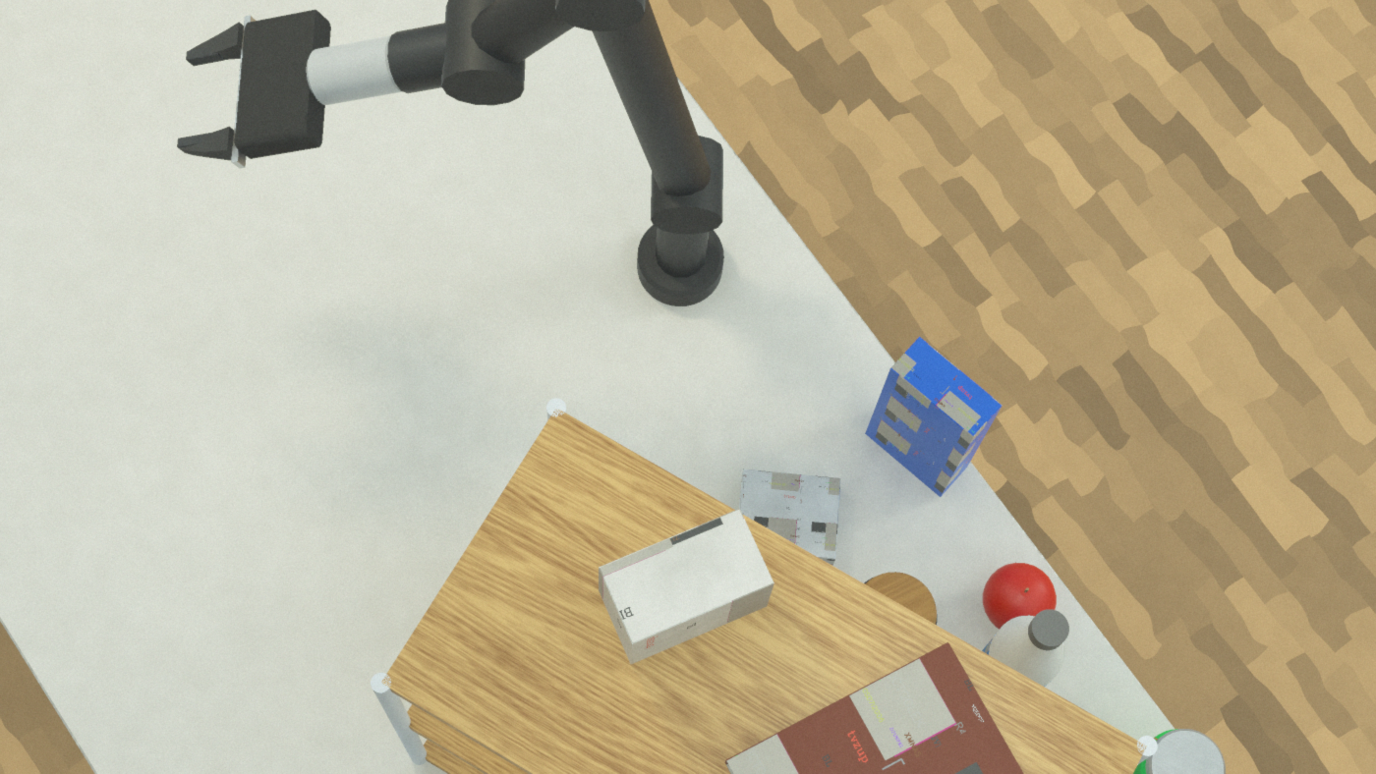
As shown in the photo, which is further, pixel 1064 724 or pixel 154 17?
pixel 154 17

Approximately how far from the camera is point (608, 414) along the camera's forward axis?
2.04 m

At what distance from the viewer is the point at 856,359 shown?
206.6 cm

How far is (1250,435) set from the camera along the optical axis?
107.42 inches

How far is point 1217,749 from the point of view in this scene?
1.83m

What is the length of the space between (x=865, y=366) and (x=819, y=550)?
0.19 meters

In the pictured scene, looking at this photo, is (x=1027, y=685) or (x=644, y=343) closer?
(x=1027, y=685)

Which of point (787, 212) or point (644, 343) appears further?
point (787, 212)

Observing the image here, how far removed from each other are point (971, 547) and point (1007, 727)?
0.42 metres

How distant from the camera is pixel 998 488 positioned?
2696mm

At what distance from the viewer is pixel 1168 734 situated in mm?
1835

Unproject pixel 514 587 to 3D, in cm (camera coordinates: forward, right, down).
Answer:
(162.7, -12.7, 14.8)

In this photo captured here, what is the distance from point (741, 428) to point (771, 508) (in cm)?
9.1

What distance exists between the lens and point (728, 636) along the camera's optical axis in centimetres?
162.1

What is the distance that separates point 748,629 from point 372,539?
49.8 centimetres

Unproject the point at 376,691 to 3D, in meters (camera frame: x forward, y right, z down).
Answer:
(1.599, -0.225, 0.221)

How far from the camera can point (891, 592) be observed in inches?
74.12
